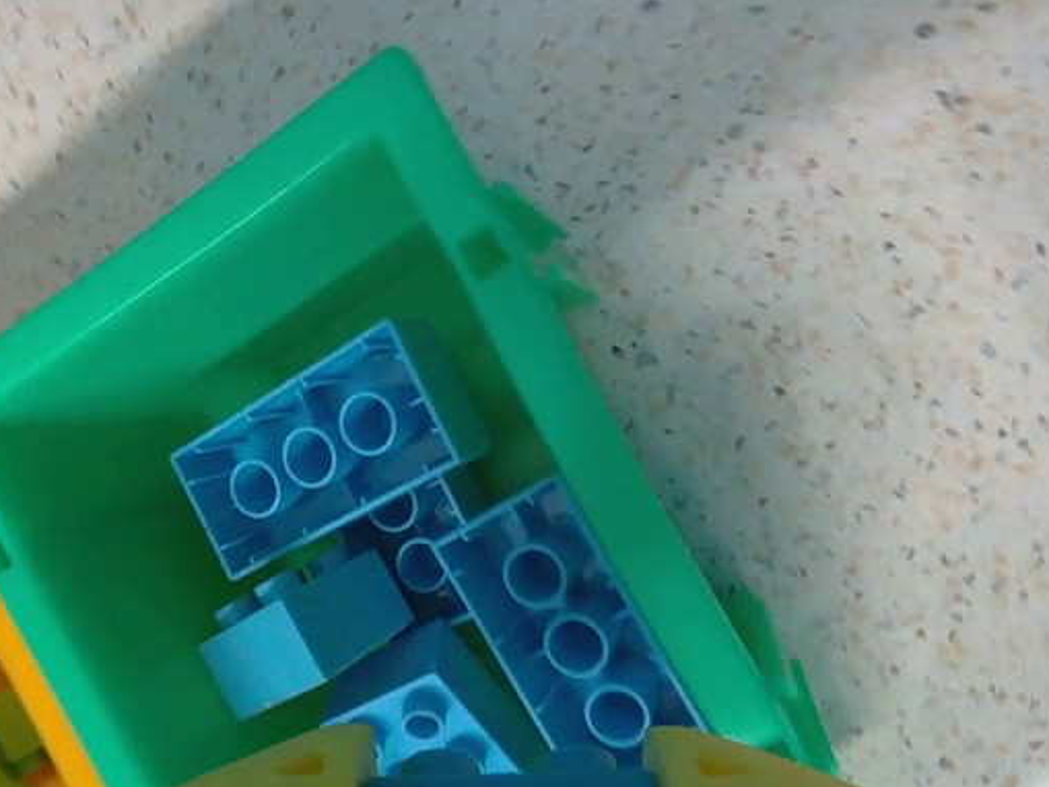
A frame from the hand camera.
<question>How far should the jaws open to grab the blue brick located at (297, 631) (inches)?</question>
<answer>Around 0.9 inches</answer>
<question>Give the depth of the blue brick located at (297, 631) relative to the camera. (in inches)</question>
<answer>Around 6.3 inches</answer>
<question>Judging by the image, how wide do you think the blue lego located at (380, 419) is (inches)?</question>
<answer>Around 1.2 inches</answer>
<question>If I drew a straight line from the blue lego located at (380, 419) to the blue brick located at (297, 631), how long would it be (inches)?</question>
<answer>Around 1.8 inches</answer>
